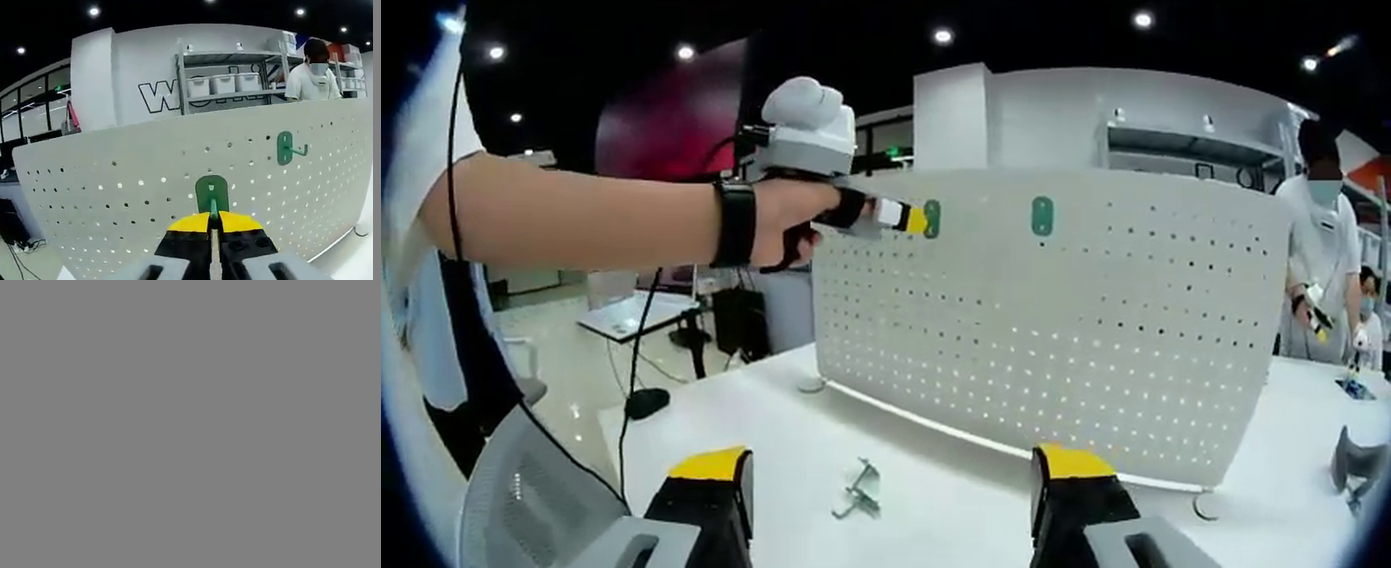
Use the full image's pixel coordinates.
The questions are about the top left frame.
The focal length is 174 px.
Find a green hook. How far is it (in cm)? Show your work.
Position in the image: (211, 194)
Edges: (197, 203), (228, 200)
Span in the image = √((228 - 197)² + (203 - 200)²) = 31 px
True span ≈ 2.3 cm
Distance = focal length · true span / span in the image = 174 · 2.3 / 31 = 12.9 cm
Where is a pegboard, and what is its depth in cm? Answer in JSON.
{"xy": [124, 177], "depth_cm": 16.9}
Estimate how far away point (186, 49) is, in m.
1.923
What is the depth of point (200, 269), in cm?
5.3
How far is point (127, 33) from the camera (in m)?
2.237
